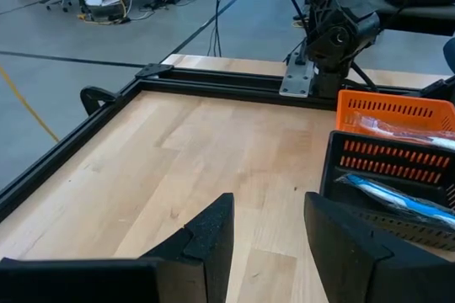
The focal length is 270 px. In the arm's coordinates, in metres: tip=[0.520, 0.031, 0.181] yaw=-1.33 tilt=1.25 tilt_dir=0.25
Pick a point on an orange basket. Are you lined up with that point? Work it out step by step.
Orange basket: at (400, 110)
Where the gripper would land, going straight down: below the picture
Offset right in the picture ≈ 0.218 m
Offset up in the picture ≈ 0.278 m
Picture right, in the arm's axes = (cos(yaw), sin(yaw)) = (cos(-1.33), sin(-1.33)) = (0.238, -0.971)
Picture up, in the arm's axes = (-sin(yaw), cos(yaw)) = (0.971, 0.238)
Move = offset right × picture right + offset up × picture up = 0.218 × (0.238, -0.971) + 0.278 × (0.971, 0.238) = (0.322, -0.146) m
New position = tip + move = (0.520, 0.031) + (0.322, -0.146) = (0.842, -0.115) m
Length of the move = √(0.322² + (-0.146)²) = 0.354 m
Lined up (within 0.02 m)? 0.354 ≥ 0.02, so no
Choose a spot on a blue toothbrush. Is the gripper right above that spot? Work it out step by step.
Blue toothbrush: at (409, 206)
Where the gripper would land, going straight down: below the picture
Offset right in the picture ≈ 0.154 m
Offset up in the picture ≈ 0.108 m
Picture right, in the arm's axes = (cos(yaw), sin(yaw)) = (cos(-1.33), sin(-1.33)) = (0.238, -0.971)
Picture up, in the arm's axes = (-sin(yaw), cos(yaw)) = (0.971, 0.238)
Move = offset right × picture right + offset up × picture up = 0.154 × (0.238, -0.971) + 0.108 × (0.971, 0.238) = (0.142, -0.124) m
New position = tip + move = (0.520, 0.031) + (0.142, -0.124) = (0.662, -0.093) m
Length of the move = √(0.142² + (-0.124)²) = 0.189 m
Lined up (within 0.02 m)? 0.189 ≥ 0.02, so no
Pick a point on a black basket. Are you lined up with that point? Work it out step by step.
Black basket: at (392, 153)
Where the gripper would land, going straight down: below the picture
Offset right in the picture ≈ 0.165 m
Offset up in the picture ≈ 0.181 m
Picture right, in the arm's axes = (cos(yaw), sin(yaw)) = (cos(-1.33), sin(-1.33)) = (0.238, -0.971)
Picture up, in the arm's axes = (-sin(yaw), cos(yaw)) = (0.971, 0.238)
Move = offset right × picture right + offset up × picture up = 0.165 × (0.238, -0.971) + 0.181 × (0.971, 0.238) = (0.215, -0.117) m
New position = tip + move = (0.520, 0.031) + (0.215, -0.117) = (0.735, -0.086) m
Length of the move = √(0.215² + (-0.117)²) = 0.245 m
Lined up (within 0.02 m)? 0.245 ≥ 0.02, so no
